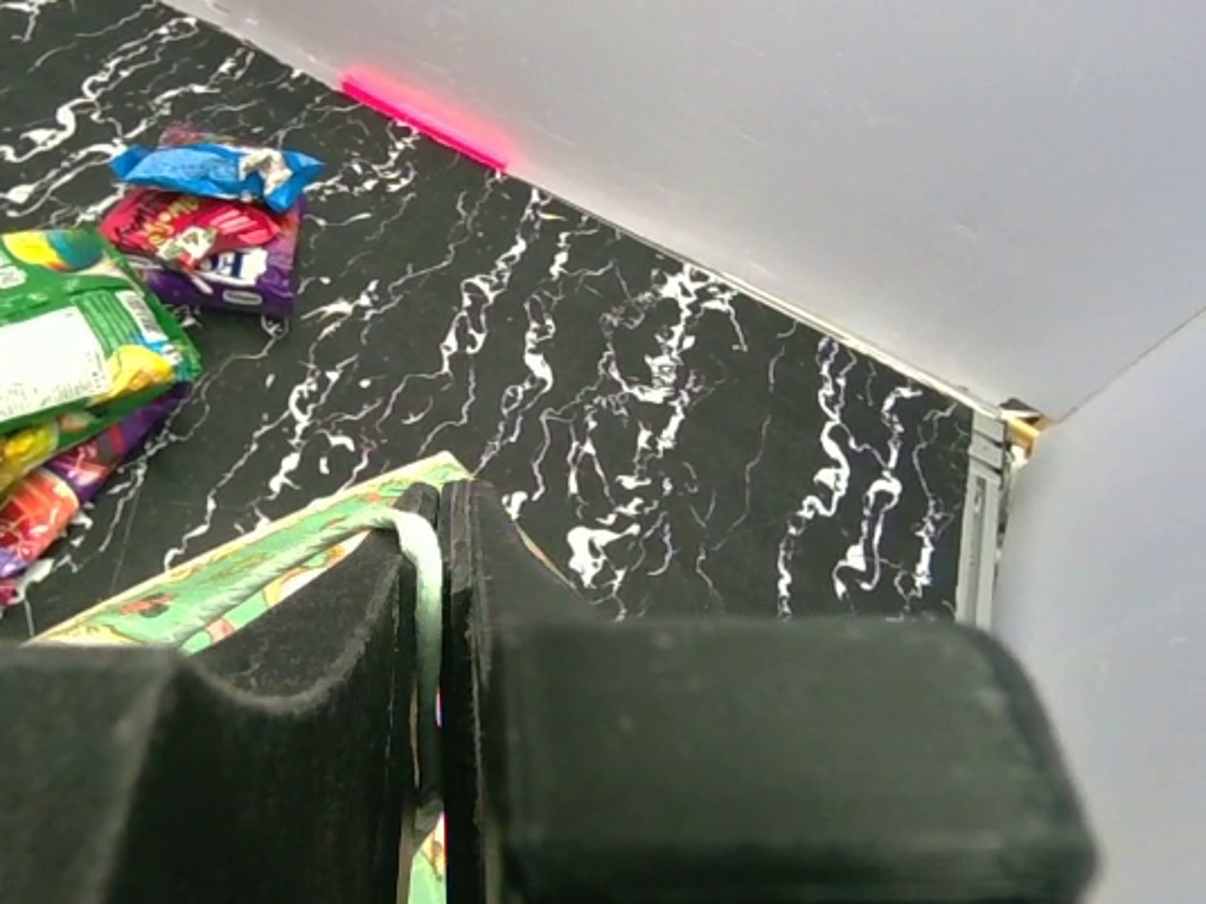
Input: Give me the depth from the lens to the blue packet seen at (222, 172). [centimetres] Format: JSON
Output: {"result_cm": 54.3}
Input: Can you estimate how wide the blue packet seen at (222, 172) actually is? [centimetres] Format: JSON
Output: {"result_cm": 3.5}
